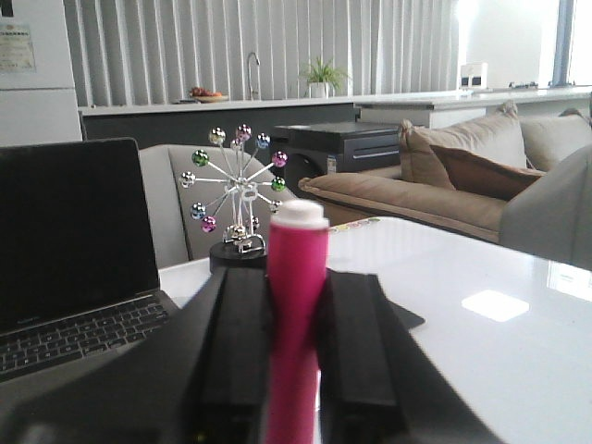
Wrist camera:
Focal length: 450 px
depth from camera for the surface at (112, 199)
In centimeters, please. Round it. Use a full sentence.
Looking through the camera, the surface at (112, 199) is about 56 cm away.
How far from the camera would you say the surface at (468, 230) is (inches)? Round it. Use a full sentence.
Measured from the camera, the surface at (468, 230) is 48 in away.
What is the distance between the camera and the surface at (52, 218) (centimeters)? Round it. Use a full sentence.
Relative to the camera, the surface at (52, 218) sits at a depth of 53 cm.
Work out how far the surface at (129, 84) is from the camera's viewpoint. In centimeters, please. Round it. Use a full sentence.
Looking through the camera, the surface at (129, 84) is about 349 cm away.
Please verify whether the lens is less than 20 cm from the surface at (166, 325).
yep
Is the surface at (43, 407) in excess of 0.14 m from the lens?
nope
